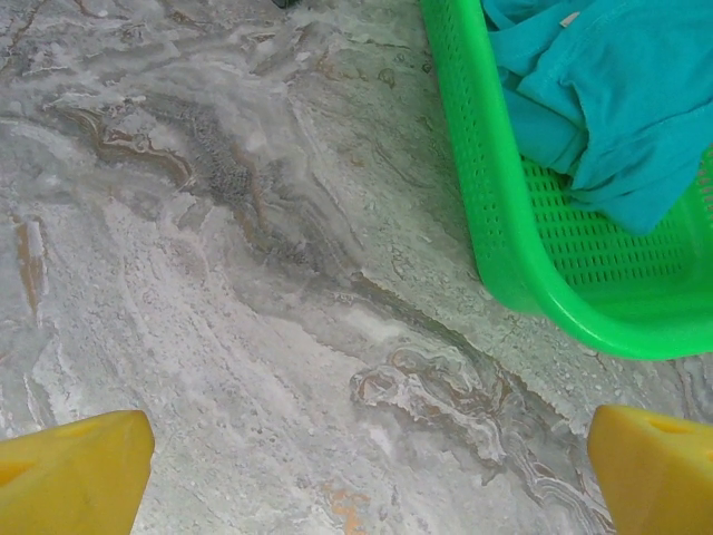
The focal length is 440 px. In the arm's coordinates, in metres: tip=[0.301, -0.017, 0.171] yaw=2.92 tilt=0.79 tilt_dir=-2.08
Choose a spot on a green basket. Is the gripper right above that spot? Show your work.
Green basket: at (525, 268)
Going straight down, the gripper lands at: (289, 416)
Offset right in the picture ≈ 0.089 m
Offset up in the picture ≈ 0.062 m
Picture right, in the arm's axes = (cos(yaw), sin(yaw)) = (cos(2.92), sin(2.92)) = (-0.976, 0.220)
Picture up, in the arm's axes = (-sin(yaw), cos(yaw)) = (-0.220, -0.976)
Move = offset right * picture right + offset up * picture up = 0.089 * (-0.976, 0.220) + 0.062 * (-0.220, -0.976) = (-0.101, -0.041) m
Target = tip + move = (0.301, -0.017) + (-0.101, -0.041) = (0.200, -0.058) m
Distance to move = sqrt((-0.101)^2 + (-0.041)^2) = 0.109 m
Lined up (within 0.02 m)? 0.109 >= 0.02, so no
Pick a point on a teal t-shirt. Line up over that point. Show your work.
Teal t-shirt: at (602, 100)
Going straight down, the gripper lands at: (289, 416)
Offset right in the picture ≈ 0.173 m
Offset up in the picture ≈ 0.183 m
Picture right, in the arm's axes = (cos(yaw), sin(yaw)) = (cos(2.92), sin(2.92)) = (-0.976, 0.220)
Picture up, in the arm's axes = (-sin(yaw), cos(yaw)) = (-0.220, -0.976)
Move = offset right * picture right + offset up * picture up = 0.173 * (-0.976, 0.220) + 0.183 * (-0.220, -0.976) = (-0.209, -0.141) m
Target = tip + move = (0.301, -0.017) + (-0.209, -0.141) = (0.092, -0.158) m
Distance to move = sqrt((-0.209)^2 + (-0.141)^2) = 0.252 m
Already lined up (within 0.02 m)? 0.252 >= 0.02, so no
